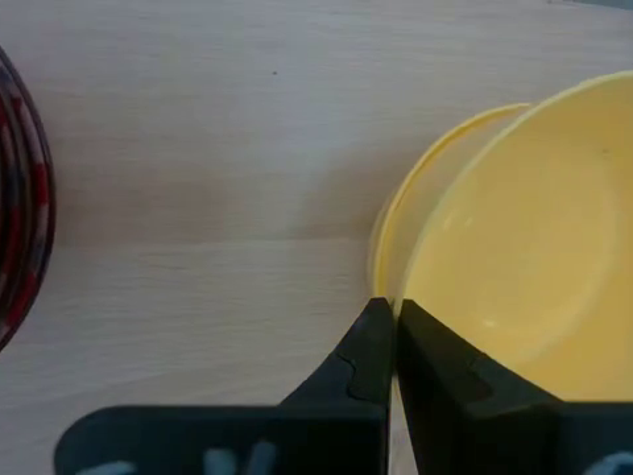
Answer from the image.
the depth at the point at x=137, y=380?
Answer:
6.7 inches
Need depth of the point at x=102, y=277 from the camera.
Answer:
6.5 inches
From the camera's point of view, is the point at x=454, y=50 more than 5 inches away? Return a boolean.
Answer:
true
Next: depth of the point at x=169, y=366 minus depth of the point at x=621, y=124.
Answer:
2.4 inches
